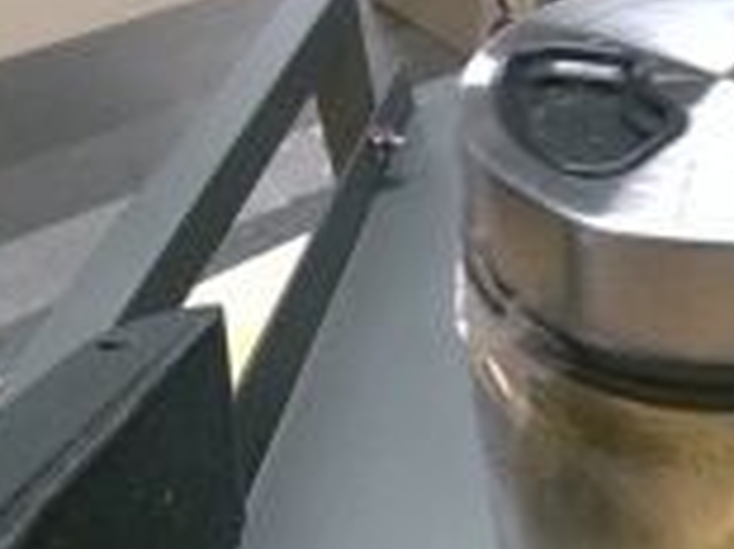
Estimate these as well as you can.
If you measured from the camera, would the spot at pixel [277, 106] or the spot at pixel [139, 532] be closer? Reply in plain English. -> the spot at pixel [139, 532]
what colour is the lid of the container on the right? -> the lid is silver with some black on it.
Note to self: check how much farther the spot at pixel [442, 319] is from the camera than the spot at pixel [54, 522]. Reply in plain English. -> by 19.2 centimetres
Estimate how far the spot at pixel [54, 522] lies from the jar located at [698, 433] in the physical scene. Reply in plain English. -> My estimate is 6.0 centimetres.
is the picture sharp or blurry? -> it's pretty blurry and low on detail.
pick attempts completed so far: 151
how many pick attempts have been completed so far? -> 151 pick attempts have been completed so far.
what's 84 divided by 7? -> 84 divided by 7 is 12.
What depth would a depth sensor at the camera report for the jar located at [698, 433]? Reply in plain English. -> 9.8 centimetres, roughly.
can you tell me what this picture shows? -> it's a close-up of a metal-lidded container on the right next to a grey surface, with dark grey bars and a black angular part on the left.
